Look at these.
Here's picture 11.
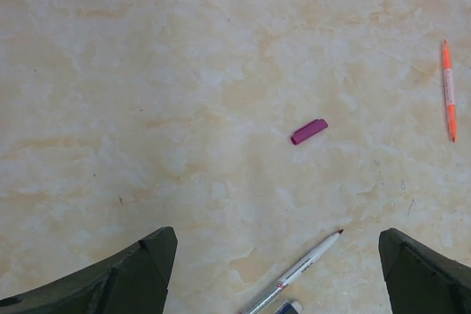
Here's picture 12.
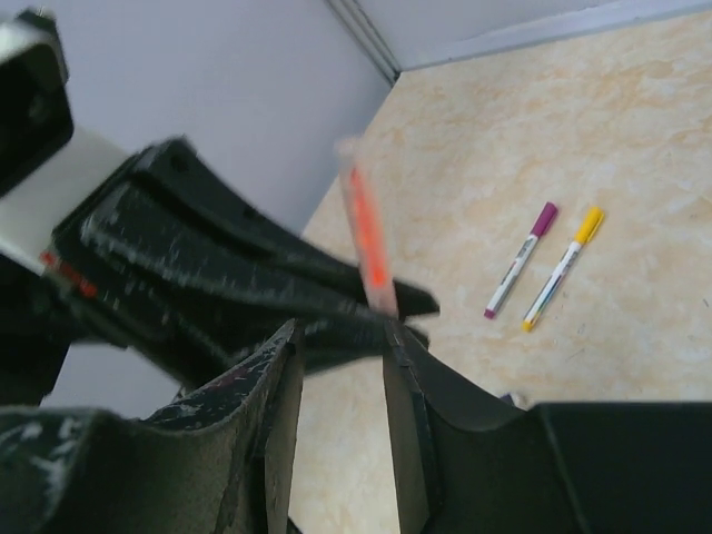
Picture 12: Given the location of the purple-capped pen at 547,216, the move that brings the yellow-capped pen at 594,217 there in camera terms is 3 centimetres left, 1 centimetre up and 4 centimetres forward.
